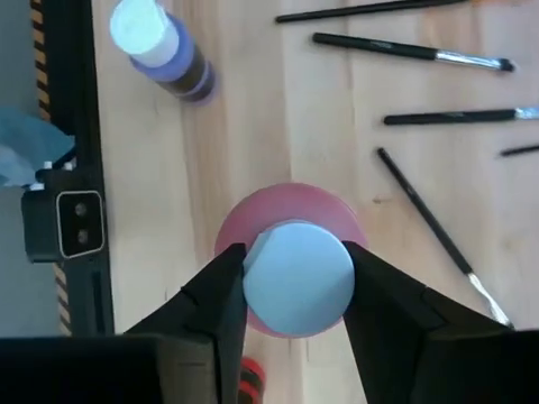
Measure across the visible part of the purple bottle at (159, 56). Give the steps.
Real size ≈ 3.1 cm
Opposite edges: (146, 74), (183, 25)
Size in pixels = sqrt((183 - 146)^2 + (74 - 25)^2) = 61 px
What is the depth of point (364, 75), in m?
0.251
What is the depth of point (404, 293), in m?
0.073
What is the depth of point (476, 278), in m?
0.246
